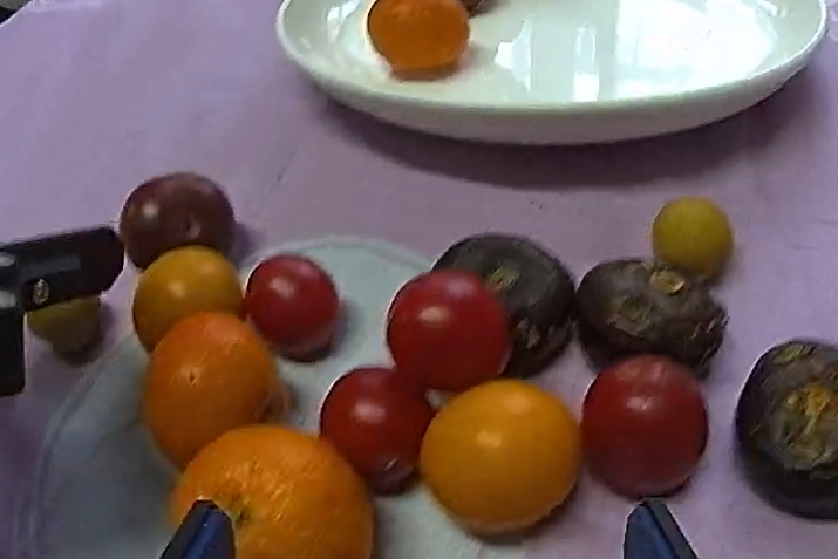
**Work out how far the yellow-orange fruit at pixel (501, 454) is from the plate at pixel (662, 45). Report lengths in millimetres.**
Just about 236 mm.

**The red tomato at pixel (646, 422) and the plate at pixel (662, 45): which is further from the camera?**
The plate is farther.

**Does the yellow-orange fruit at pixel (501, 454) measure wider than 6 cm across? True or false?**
false

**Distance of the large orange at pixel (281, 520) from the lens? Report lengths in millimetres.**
139 mm from the camera.

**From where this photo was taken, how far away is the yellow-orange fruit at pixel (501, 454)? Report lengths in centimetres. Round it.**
Depth: 15 cm.

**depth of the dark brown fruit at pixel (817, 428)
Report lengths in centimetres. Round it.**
Estimated at 15 cm.

